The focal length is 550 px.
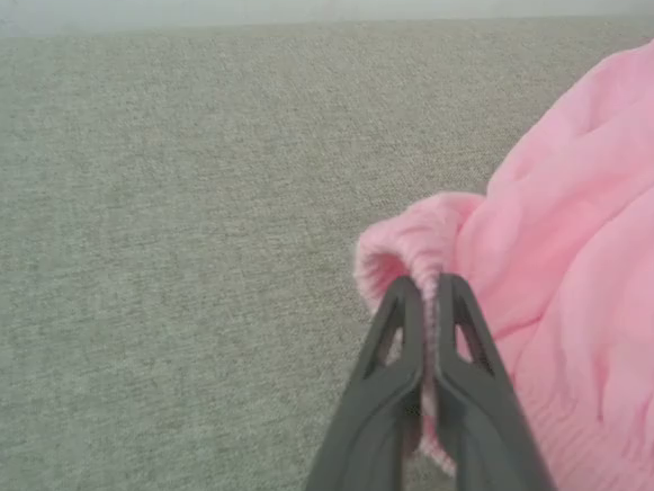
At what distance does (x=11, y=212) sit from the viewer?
18.4 cm

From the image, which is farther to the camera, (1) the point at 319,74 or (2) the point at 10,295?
(1) the point at 319,74

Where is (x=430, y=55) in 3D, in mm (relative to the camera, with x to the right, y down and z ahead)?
(49, -93, 265)

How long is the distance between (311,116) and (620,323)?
140 mm

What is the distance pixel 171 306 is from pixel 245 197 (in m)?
0.044

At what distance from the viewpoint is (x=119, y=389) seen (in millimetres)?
145

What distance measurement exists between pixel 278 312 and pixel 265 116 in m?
0.094

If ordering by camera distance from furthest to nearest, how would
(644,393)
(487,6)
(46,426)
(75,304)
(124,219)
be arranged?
(487,6) → (124,219) → (75,304) → (46,426) → (644,393)

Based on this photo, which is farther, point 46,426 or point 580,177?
point 580,177

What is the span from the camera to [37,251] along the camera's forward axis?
17.4 cm

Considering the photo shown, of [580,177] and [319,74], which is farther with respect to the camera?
[319,74]

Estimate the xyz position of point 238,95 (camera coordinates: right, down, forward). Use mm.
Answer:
(-35, -60, 233)

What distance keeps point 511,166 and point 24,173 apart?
0.156 meters

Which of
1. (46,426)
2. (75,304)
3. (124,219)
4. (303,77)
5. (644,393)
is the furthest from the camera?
(303,77)

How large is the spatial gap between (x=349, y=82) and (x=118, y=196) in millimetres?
106

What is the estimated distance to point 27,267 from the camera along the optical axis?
170 mm

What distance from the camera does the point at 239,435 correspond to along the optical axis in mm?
136

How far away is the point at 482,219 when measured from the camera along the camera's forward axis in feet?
0.517

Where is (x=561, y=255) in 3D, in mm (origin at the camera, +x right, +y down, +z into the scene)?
(66, 3, 152)

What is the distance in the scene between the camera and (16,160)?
20.3 cm

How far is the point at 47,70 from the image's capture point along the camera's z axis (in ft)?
0.808

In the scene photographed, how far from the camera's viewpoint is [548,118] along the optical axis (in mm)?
194

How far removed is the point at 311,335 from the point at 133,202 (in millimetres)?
74
